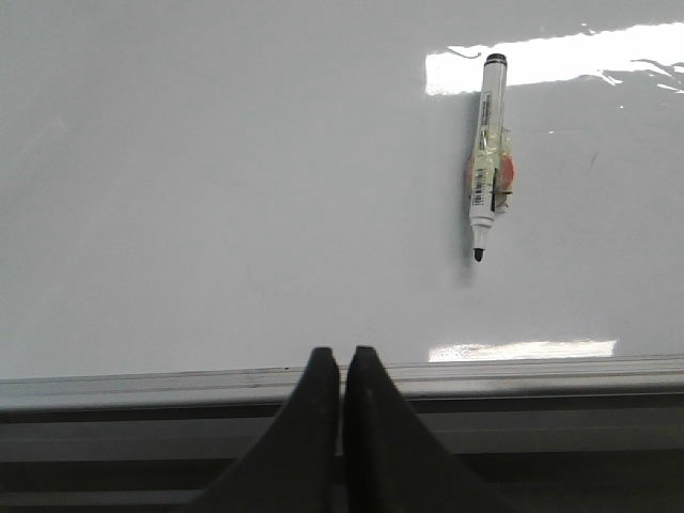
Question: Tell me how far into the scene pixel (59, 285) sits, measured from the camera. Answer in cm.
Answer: It's 35.1 cm away.

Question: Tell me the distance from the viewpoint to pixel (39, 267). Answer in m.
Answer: I'd estimate 0.356 m.

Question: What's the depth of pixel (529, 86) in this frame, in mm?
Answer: It's about 365 mm away.

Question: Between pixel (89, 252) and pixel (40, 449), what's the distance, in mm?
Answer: Somewhere around 128 mm.

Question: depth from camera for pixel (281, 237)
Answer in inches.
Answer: I'd estimate 13.7 in.

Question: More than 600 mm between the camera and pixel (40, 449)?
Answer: no

